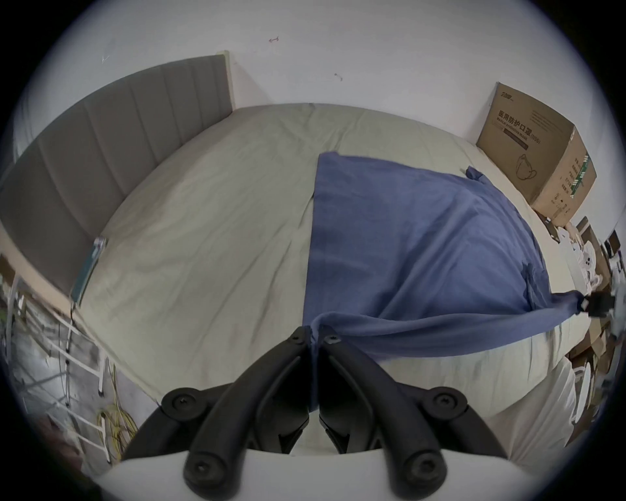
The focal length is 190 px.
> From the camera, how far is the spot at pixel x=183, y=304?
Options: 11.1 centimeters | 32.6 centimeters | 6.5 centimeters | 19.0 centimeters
19.0 centimeters
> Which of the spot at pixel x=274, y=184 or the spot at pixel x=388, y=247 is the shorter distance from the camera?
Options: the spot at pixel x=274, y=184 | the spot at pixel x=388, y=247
the spot at pixel x=388, y=247
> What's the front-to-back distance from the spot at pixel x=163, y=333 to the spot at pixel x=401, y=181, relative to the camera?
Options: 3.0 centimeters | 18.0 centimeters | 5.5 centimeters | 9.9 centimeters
18.0 centimeters
